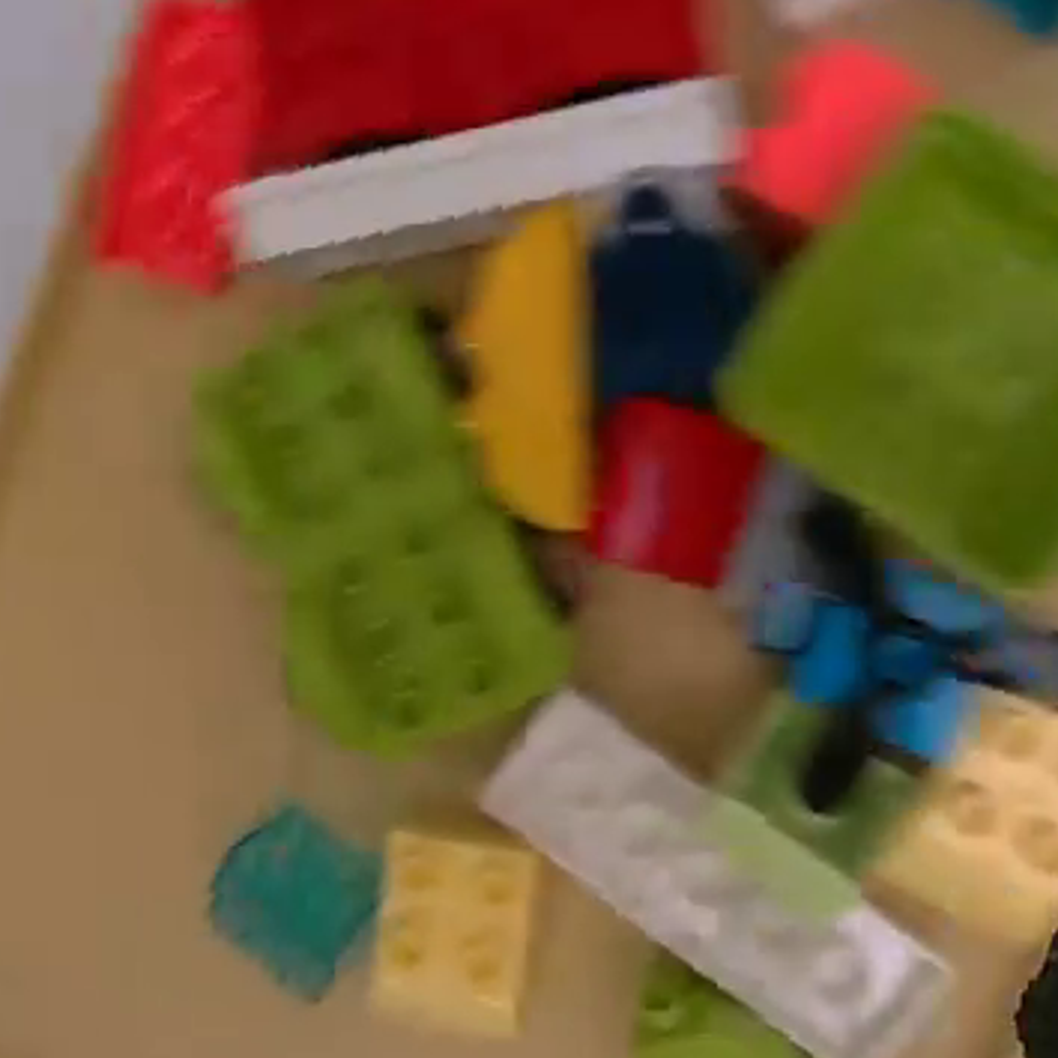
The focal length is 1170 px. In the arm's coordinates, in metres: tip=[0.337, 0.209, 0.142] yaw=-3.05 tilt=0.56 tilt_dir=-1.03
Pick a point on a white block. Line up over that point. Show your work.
White block: at (718, 883)
Going straight down, the gripper lands at: (657, 763)
Offset right in the picture ≈ 0.013 m
Offset up in the picture ≈ -0.024 m
Picture right, in the arm's axes = (cos(yaw), sin(yaw)) = (cos(-3.05), sin(-3.05)) = (-0.996, -0.091)
Picture up, in the arm's axes = (-sin(yaw), cos(yaw)) = (0.091, -0.996)
Move = offset right × picture right + offset up × picture up = 0.013 × (-0.996, -0.091) + (-0.024) × (0.091, -0.996) = (-0.015, 0.023) m
New position = tip + move = (0.337, 0.209) + (-0.015, 0.023) = (0.322, 0.232) m
Length of the move = √((-0.015)² + 0.023²) = 0.027 m
Lined up before moving (within 0.02 m)? 0.027 ≥ 0.02, so no
